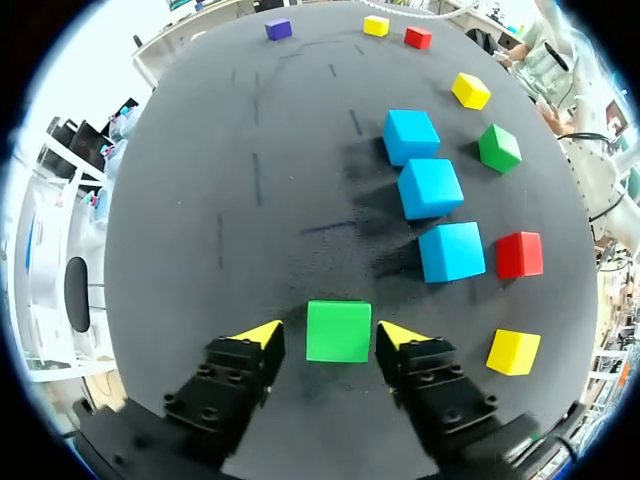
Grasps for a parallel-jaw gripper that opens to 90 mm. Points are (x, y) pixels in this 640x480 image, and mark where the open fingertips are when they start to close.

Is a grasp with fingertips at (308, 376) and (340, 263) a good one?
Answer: Yes

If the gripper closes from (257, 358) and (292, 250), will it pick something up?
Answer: No

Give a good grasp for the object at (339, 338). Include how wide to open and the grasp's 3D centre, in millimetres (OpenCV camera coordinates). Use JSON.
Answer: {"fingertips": [[293, 324], [383, 324]], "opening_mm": 52, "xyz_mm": [5, 47, 115]}

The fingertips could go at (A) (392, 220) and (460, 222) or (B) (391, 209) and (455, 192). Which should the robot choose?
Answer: B

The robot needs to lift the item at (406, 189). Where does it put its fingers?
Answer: [[374, 197], [466, 203]]

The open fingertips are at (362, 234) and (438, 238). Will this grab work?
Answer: No

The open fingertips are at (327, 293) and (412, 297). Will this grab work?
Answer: No

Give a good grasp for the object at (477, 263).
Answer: [[409, 309], [473, 216]]

